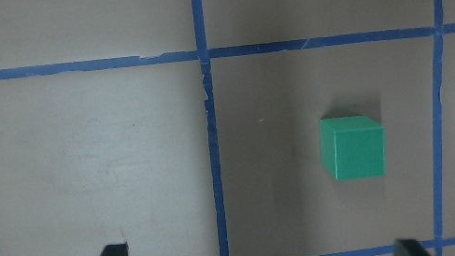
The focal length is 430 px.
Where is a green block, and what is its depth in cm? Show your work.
Position in the image: (353, 140)
Opposite edges: (320, 149), (384, 146)
Apparent span = sqrt((384 - 320)**2 + (149 - 146)**2) = 64 px
Actual span ~ 6.2 cm
Distance = focal length * actual span / apparent span = 430 * 6.2 / 64 = 41.7 cm
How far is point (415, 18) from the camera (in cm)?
43.9
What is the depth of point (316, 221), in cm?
47.2
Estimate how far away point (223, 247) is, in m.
0.470
